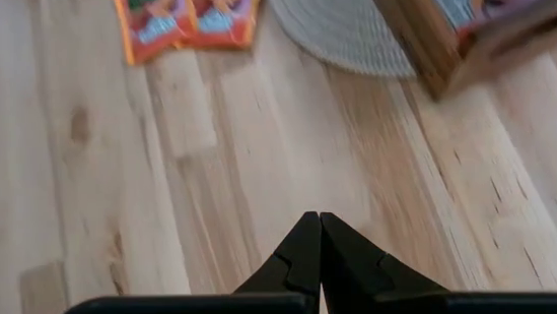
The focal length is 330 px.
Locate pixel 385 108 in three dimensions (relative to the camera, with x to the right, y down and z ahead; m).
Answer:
(0.071, -0.032, 0.215)

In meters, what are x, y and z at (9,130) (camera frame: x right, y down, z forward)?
(-0.229, -0.022, 0.288)

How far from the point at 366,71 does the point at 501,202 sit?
0.115m

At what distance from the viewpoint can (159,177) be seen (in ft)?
0.796

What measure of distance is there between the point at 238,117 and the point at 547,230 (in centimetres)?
20.3

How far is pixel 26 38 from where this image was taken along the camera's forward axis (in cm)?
31.0

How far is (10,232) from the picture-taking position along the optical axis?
10.30 inches

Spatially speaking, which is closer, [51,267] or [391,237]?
[391,237]

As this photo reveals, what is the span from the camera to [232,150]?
234 millimetres

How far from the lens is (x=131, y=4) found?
286 mm

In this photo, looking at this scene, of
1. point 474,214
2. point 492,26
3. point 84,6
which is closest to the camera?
point 492,26

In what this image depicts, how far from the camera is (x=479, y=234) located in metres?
0.184

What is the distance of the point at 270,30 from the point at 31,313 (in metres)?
0.270

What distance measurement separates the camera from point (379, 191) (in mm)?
203

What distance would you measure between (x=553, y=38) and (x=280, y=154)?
166mm

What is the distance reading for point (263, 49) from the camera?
0.248 metres

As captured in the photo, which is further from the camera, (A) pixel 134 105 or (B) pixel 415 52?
(A) pixel 134 105

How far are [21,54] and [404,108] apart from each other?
0.333 m

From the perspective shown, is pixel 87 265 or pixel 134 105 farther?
pixel 134 105

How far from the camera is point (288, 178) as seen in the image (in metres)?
0.219

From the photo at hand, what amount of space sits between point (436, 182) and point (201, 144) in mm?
161

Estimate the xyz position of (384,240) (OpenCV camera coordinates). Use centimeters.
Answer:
(6.4, 5.1, 19.6)

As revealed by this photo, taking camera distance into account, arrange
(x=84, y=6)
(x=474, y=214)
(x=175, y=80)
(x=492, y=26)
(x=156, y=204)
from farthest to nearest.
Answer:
(x=84, y=6) > (x=175, y=80) > (x=156, y=204) > (x=474, y=214) > (x=492, y=26)
